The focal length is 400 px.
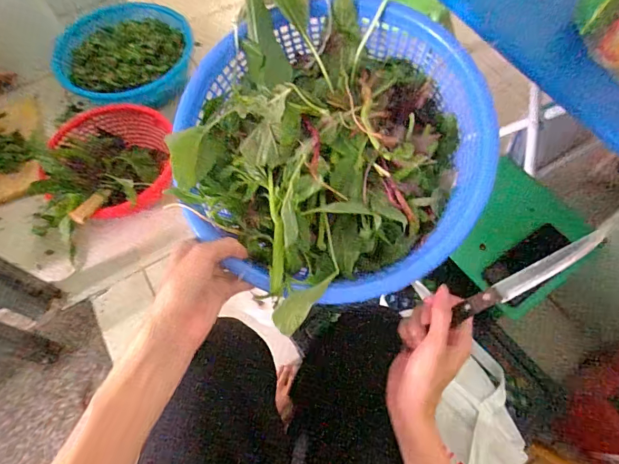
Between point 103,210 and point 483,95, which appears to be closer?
point 483,95

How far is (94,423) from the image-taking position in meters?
0.300

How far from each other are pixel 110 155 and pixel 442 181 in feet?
3.207

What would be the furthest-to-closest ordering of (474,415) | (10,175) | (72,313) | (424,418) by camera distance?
(10,175) → (72,313) → (474,415) → (424,418)

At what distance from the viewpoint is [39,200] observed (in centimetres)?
113.0

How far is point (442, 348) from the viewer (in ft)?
1.263

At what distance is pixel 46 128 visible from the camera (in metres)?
1.280

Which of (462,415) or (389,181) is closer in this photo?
(389,181)

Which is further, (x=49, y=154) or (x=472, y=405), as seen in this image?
(x=49, y=154)

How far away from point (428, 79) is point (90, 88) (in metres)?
1.110

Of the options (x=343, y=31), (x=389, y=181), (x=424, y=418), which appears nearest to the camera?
(x=424, y=418)

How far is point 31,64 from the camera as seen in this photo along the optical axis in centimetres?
145.4

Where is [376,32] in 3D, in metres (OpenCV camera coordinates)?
(0.079, -0.233, 0.466)

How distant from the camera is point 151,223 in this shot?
108.7 centimetres

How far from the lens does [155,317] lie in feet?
1.082

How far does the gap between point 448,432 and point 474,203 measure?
40.5cm

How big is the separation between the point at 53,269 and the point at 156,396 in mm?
921

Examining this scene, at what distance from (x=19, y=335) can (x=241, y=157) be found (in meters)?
0.842

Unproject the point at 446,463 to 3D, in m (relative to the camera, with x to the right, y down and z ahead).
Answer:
(0.124, 0.209, 0.361)

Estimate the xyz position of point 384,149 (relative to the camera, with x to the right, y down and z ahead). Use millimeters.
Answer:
(79, -87, 420)

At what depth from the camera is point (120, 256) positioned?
1.078 m

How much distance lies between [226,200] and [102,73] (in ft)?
3.305

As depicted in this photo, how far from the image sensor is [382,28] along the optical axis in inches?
17.97
